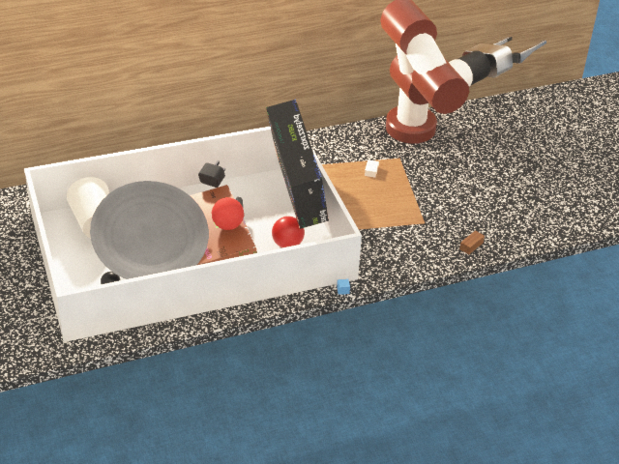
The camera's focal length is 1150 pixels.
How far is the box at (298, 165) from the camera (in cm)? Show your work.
True span ~ 25.7 cm
Edges: (279, 104), (317, 224)
Span in pixels = sqrt((317 - 279)**2 + (224 - 104)**2) = 126 px
Depth = focal length * true span / span in pixels = 1150 * 25.7 / 126 = 234.6 cm
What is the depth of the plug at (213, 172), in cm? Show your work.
True span ~ 5.1 cm
Edges: (205, 184), (219, 164)
Span in pixels = sqrt((219 - 205)**2 + (184 - 164)**2) = 24 px
Depth = focal length * true span / span in pixels = 1150 * 5.1 / 24 = 244.4 cm
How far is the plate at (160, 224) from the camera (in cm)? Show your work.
True span ~ 22.9 cm
Edges: (91, 238), (204, 216)
Span in pixels = sqrt((204 - 91)**2 + (238 - 216)**2) = 115 px
Depth = focal length * true span / span in pixels = 1150 * 22.9 / 115 = 229.0 cm
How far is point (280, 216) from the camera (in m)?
2.498
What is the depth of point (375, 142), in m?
2.717
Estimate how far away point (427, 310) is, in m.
3.284
